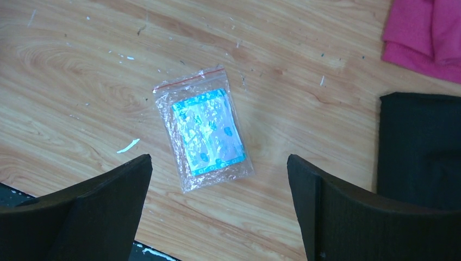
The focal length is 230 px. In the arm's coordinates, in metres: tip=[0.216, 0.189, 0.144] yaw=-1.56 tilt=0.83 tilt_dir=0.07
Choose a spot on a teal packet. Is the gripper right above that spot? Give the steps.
Teal packet: pixel (194, 103)
Spot straight below the gripper: (231, 141)
Gap right in the picture ~ -0.043 m
Gap up in the picture ~ 0.045 m
Picture right, in the arm's axes = (cos(yaw), sin(yaw)) = (cos(-1.56), sin(-1.56)) = (0.011, -1.000)
Picture up, in the arm's axes = (-sin(yaw), cos(yaw)) = (1.000, 0.011)
Move = gap right * picture right + gap up * picture up = -0.043 * (0.011, -1.000) + 0.045 * (1.000, 0.011) = (0.045, 0.043) m
New position = tip + move = (0.216, 0.189) + (0.045, 0.043) = (0.261, 0.232) m
Distance to move = sqrt(0.045**2 + 0.043**2) = 0.062 m
Lined up (within 0.02 m)? 0.062 >= 0.02, so no
